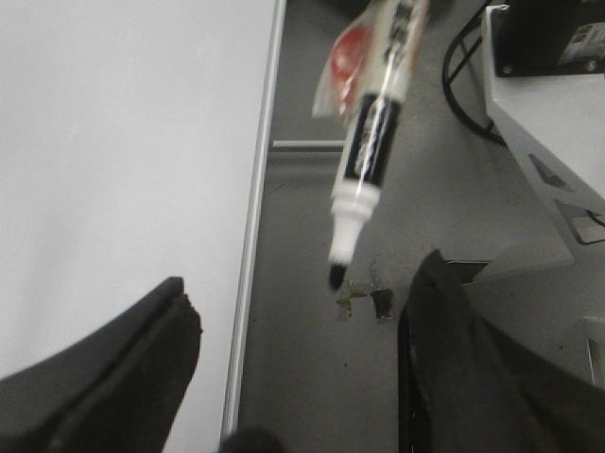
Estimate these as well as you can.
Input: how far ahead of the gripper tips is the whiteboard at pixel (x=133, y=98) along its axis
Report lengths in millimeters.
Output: 318 mm
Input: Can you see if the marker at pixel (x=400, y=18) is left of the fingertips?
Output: no
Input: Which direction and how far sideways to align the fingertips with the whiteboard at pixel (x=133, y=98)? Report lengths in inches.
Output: 5.6 in to the left
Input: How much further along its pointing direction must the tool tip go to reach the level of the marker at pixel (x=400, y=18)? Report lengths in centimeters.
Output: 7.1 cm
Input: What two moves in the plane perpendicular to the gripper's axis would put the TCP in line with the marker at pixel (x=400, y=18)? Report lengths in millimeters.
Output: 34 mm to the right, then 76 mm up
